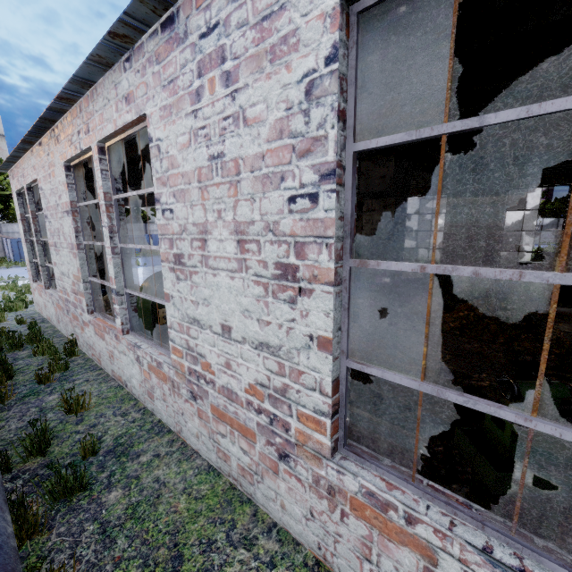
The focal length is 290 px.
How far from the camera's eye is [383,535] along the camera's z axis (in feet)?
6.85

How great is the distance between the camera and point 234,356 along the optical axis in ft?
9.66

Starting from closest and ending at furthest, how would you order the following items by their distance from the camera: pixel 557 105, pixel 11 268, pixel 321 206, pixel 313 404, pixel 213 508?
pixel 557 105
pixel 321 206
pixel 313 404
pixel 213 508
pixel 11 268

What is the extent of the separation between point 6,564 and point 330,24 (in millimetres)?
3604

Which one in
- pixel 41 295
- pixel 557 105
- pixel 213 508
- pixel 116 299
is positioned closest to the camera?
pixel 557 105

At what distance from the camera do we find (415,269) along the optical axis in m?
1.76

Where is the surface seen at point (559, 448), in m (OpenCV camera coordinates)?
(2.34, 1.39, 2.44)

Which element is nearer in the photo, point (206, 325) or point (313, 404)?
point (313, 404)

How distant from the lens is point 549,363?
5973mm

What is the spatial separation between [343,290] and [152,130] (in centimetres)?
292

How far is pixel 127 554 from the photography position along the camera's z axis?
2654 millimetres

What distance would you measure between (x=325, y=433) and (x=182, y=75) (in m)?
3.50

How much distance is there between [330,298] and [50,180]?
767cm

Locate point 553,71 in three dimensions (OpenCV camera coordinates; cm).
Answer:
(297, -238, 318)

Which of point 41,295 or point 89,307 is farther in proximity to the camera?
point 41,295

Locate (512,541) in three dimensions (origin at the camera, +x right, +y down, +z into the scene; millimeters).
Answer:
(1310, 1475, 1653)

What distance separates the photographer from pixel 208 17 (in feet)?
7.89

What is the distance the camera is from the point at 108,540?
2.78 meters

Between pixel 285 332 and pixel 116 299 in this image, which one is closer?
pixel 285 332

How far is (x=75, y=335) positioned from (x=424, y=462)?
816 centimetres

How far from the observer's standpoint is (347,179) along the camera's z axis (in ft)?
6.43

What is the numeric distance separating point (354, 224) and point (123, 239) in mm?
4338

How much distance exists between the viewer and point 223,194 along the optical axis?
104 inches
